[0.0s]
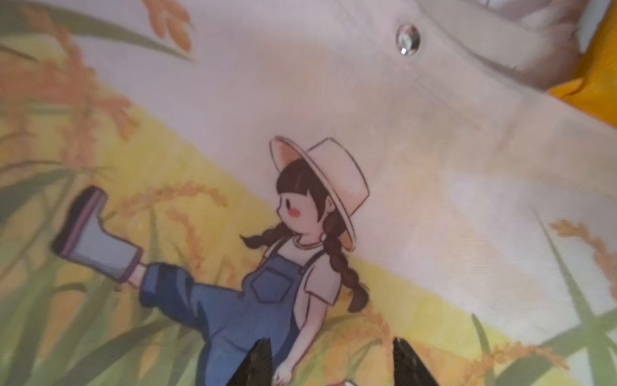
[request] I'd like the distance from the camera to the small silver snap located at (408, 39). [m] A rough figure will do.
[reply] That's 0.11 metres.
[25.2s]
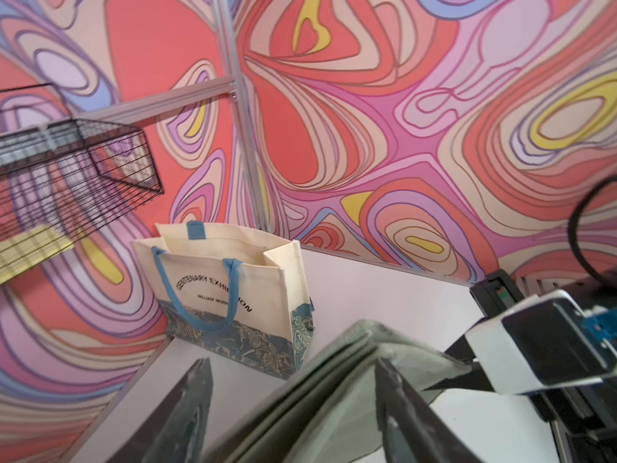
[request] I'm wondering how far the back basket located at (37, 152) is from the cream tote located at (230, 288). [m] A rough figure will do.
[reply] My estimate is 0.32 metres.
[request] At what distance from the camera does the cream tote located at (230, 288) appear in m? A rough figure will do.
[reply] It's about 0.42 metres away.
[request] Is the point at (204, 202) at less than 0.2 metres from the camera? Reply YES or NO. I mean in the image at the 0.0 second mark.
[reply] YES
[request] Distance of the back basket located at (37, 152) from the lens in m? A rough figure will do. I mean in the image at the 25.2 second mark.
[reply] Its depth is about 0.32 metres.
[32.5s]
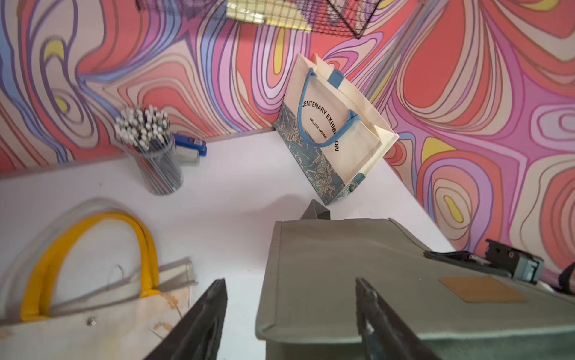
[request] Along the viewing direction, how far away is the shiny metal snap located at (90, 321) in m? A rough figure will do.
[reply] I'd say 0.32 metres.
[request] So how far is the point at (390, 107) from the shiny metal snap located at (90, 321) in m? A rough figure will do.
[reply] 1.00 metres or so.
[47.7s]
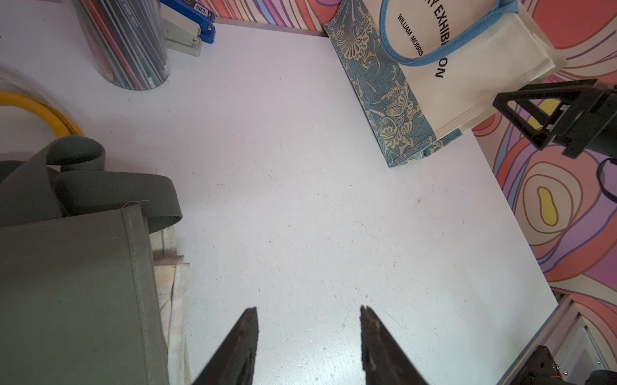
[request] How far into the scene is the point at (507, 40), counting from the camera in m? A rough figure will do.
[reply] Approximately 0.29 metres.
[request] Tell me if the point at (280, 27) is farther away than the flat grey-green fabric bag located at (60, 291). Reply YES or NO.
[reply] YES
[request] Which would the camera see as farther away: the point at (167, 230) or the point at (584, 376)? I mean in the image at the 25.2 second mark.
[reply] It would be the point at (167, 230).
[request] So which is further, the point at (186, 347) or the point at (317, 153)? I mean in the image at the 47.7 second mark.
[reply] The point at (317, 153) is more distant.
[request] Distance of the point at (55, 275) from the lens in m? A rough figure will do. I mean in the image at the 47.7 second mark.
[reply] Somewhere near 0.18 metres.
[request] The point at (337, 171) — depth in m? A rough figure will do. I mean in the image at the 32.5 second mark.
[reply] About 0.56 metres from the camera.
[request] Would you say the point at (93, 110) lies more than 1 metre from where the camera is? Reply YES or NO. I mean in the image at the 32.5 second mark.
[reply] NO
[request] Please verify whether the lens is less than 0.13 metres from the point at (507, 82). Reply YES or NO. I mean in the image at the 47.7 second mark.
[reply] NO
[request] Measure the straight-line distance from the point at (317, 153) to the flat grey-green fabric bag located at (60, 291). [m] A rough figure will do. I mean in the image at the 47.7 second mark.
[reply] Somewhere around 0.33 metres.
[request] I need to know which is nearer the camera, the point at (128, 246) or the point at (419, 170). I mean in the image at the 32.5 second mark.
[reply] The point at (128, 246) is nearer.
